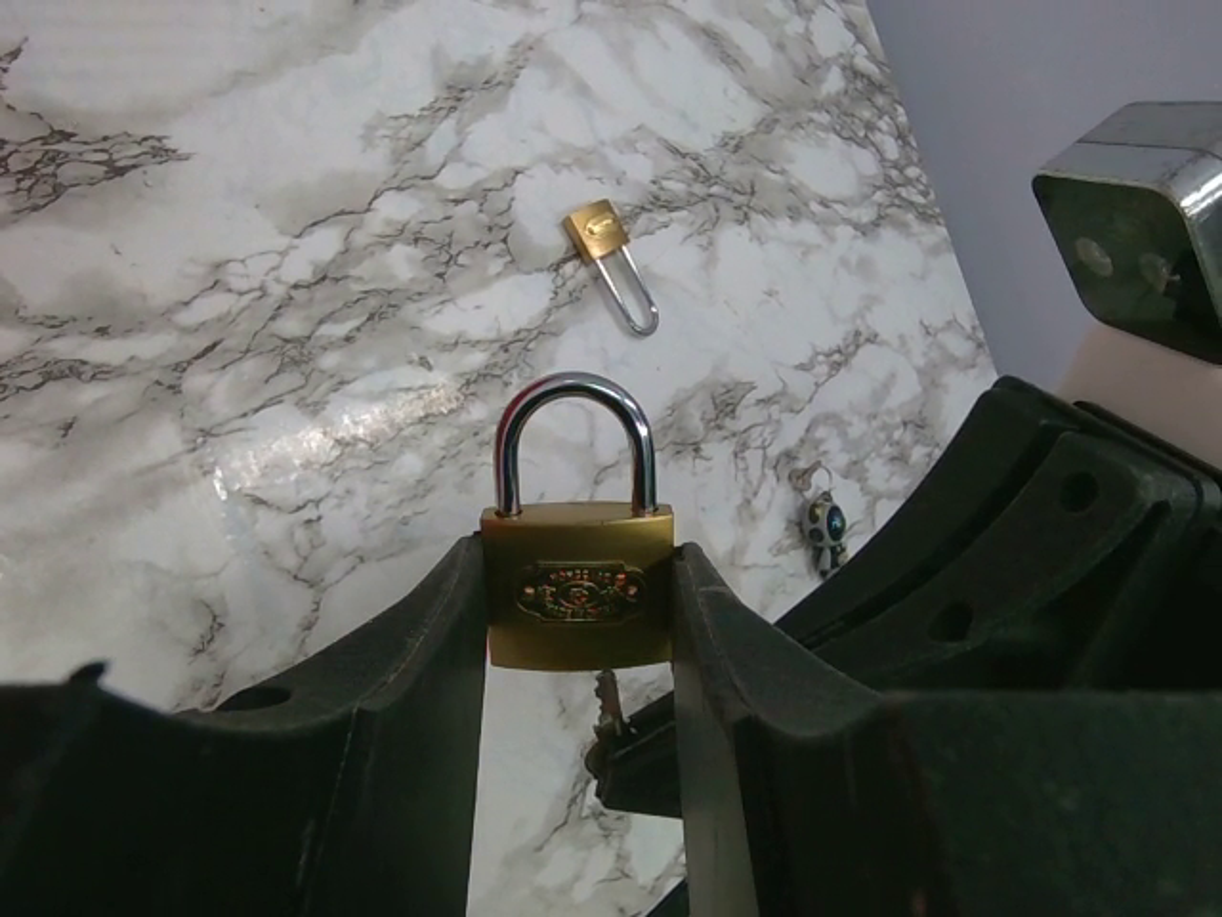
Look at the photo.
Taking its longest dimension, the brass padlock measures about 0.057 metres.
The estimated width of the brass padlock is 0.035 metres.
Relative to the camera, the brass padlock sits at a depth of 0.140 metres.
